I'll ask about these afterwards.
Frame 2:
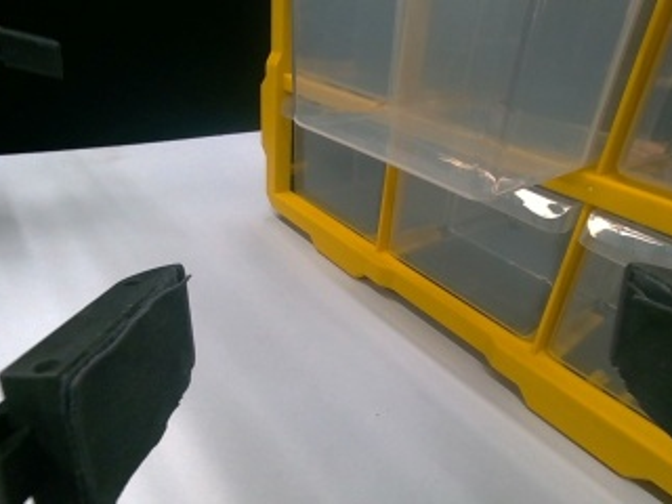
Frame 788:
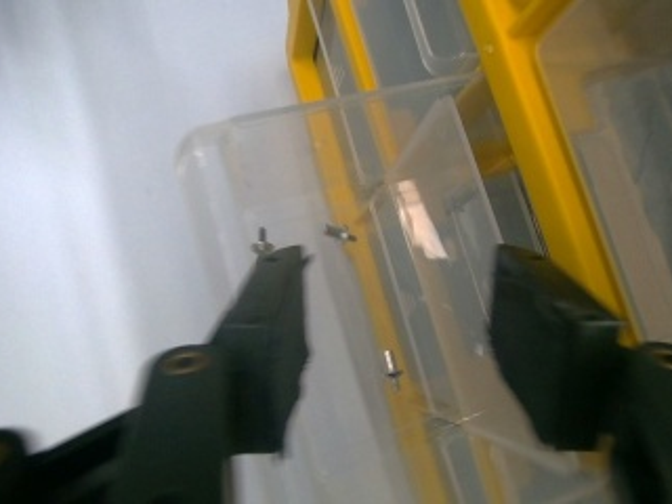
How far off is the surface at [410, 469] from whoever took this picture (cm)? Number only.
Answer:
29.4
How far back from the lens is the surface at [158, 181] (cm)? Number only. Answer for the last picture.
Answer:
31.0
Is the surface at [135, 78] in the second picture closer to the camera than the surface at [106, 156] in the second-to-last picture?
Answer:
yes
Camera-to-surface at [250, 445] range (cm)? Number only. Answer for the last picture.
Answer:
7.5
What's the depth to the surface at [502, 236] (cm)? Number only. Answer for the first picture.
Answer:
23.2
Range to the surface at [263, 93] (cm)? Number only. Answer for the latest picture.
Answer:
33.5
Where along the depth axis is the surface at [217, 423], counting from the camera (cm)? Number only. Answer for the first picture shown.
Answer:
21.1
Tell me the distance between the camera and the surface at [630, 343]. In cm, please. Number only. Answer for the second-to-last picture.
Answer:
8.3
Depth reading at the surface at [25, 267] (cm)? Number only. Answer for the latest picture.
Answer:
28.6
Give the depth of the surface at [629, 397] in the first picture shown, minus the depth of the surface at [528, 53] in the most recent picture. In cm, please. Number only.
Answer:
7.8
